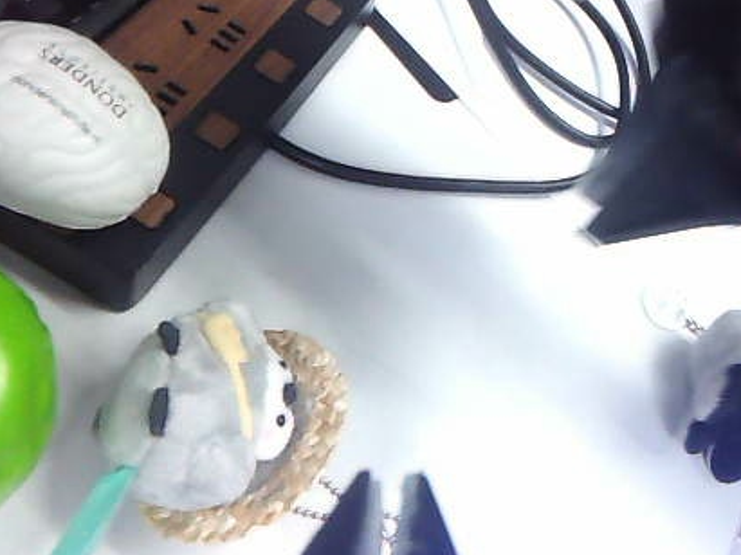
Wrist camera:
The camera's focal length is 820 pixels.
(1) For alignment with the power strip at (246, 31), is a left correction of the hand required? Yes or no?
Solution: Yes
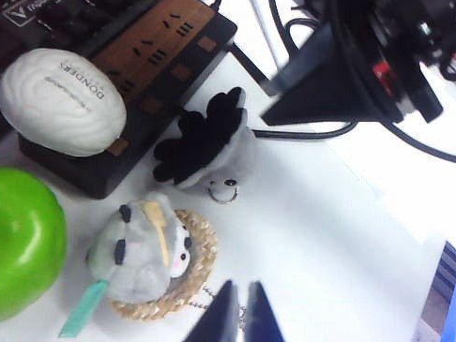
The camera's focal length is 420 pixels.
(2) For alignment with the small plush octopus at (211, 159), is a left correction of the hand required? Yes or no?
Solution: Yes
